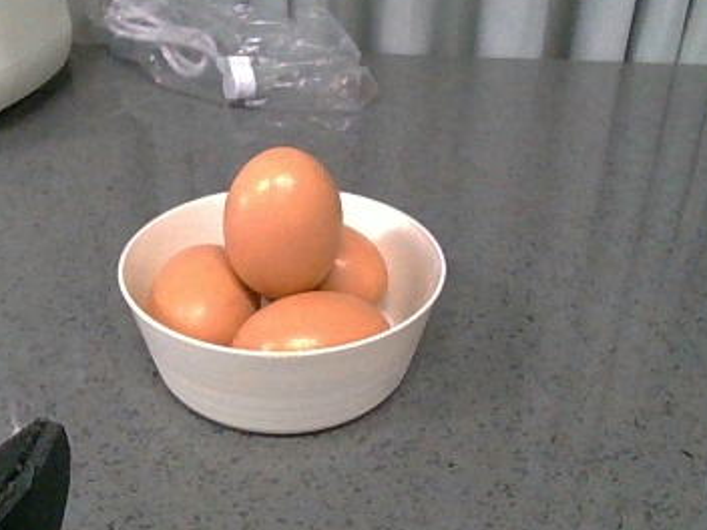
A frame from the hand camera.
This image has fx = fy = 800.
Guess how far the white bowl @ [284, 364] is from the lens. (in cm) 24.8 cm
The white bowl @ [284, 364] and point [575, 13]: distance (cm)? 57.5 cm
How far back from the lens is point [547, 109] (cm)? 59.1 cm
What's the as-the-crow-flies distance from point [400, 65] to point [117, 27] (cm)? 24.0 cm
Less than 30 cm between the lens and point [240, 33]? no
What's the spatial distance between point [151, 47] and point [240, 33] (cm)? 9.9 cm
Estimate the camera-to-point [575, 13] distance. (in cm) 71.6 cm
